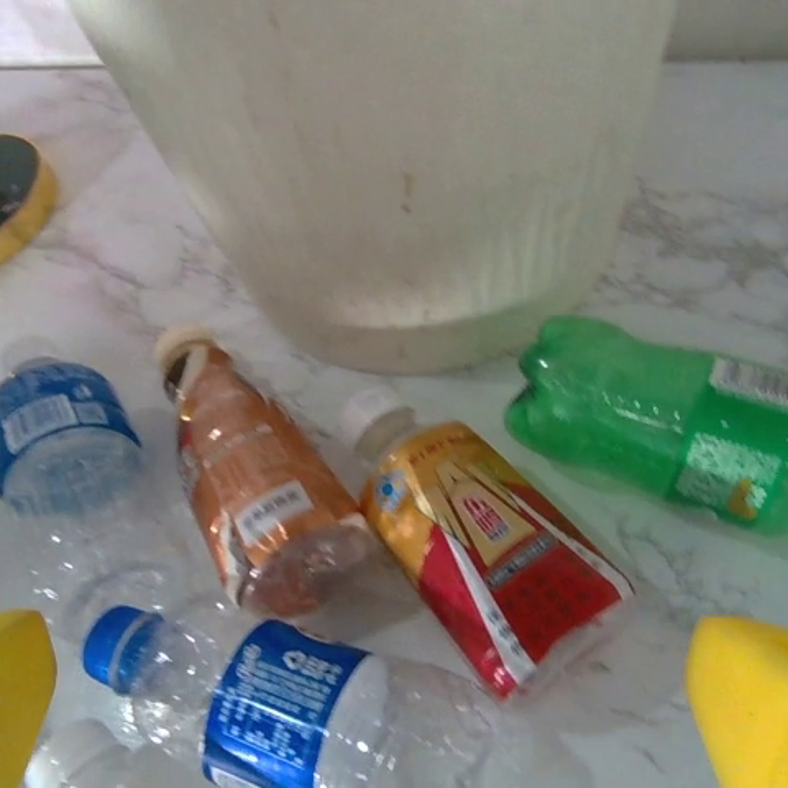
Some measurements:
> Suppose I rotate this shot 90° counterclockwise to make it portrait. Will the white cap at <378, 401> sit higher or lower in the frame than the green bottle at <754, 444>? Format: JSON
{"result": "lower"}
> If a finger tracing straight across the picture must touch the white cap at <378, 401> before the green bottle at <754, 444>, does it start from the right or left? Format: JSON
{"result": "left"}
